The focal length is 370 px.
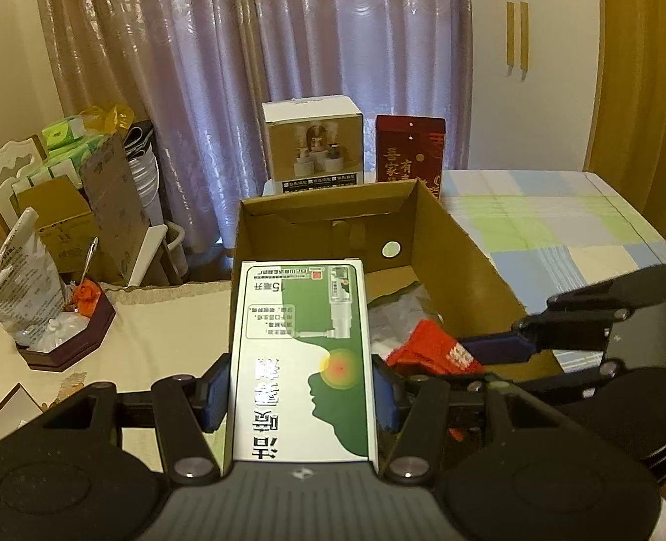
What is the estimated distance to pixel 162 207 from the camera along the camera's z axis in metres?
1.532

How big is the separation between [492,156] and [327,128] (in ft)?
3.480

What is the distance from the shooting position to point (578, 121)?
2.332 ft

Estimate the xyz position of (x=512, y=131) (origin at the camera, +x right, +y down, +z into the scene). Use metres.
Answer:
(0.619, -0.467, 1.082)

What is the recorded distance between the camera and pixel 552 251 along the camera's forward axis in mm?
500

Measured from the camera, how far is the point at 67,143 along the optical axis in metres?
0.929

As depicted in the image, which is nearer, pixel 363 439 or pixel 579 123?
pixel 363 439

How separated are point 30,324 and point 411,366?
36.52 inches

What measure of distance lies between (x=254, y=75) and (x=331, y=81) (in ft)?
1.043

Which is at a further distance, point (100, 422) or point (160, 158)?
point (160, 158)

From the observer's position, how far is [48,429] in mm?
55

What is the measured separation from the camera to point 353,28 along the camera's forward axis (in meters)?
1.231

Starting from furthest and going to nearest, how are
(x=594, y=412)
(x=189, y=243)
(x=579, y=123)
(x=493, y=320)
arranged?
(x=189, y=243)
(x=579, y=123)
(x=493, y=320)
(x=594, y=412)

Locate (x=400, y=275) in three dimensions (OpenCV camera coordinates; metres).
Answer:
(0.088, 0.007, 0.473)

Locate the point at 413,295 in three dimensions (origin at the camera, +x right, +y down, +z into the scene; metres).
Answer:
(0.075, 0.023, 0.335)

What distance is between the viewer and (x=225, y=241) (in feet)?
5.719

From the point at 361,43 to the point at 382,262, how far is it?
47.31 inches

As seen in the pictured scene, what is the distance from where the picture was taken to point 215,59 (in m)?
1.215

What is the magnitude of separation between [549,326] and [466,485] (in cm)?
13.7

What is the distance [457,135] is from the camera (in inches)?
59.13

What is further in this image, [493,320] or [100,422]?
[493,320]

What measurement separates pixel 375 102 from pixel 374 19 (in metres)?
0.365

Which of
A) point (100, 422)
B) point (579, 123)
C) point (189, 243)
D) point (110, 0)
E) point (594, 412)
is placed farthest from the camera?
point (189, 243)
